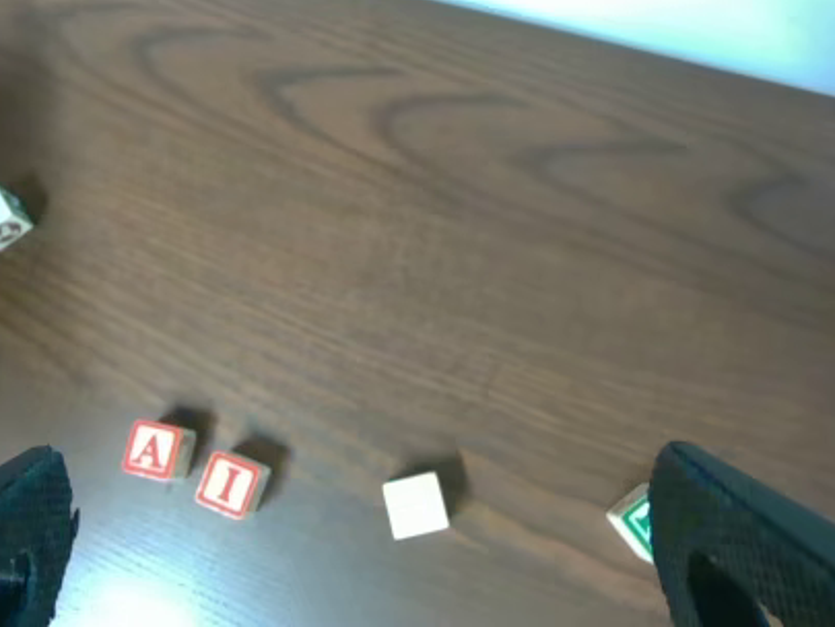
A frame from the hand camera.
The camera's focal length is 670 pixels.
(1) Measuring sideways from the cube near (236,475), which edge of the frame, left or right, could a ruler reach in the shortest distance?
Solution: left
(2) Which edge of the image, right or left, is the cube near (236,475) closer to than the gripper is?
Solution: left
